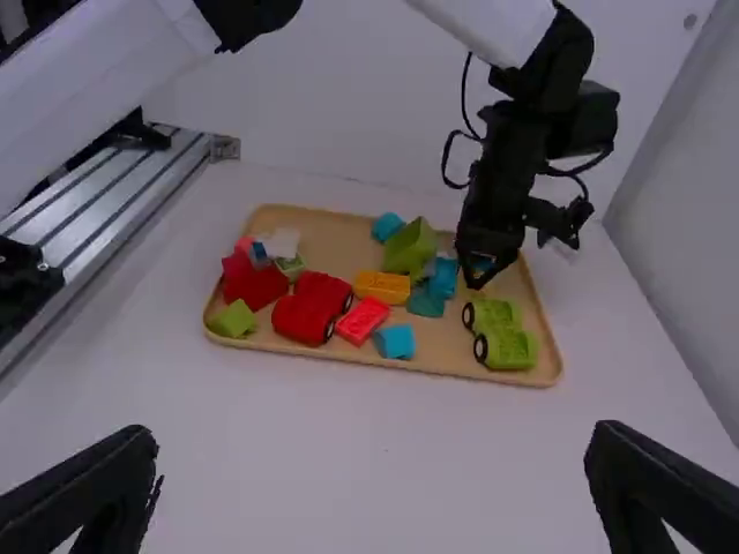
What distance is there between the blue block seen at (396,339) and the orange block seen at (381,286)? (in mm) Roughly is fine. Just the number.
81
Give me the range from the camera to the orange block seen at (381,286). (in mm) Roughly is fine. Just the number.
512
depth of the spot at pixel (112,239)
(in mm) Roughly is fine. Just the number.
493
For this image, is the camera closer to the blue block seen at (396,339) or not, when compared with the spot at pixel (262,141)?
Yes
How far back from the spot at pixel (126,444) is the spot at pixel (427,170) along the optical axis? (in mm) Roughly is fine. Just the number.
662
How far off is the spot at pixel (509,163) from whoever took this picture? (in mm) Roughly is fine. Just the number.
427
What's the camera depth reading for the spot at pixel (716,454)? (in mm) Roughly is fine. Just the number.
432
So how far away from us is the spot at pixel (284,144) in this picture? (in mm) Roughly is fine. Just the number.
739
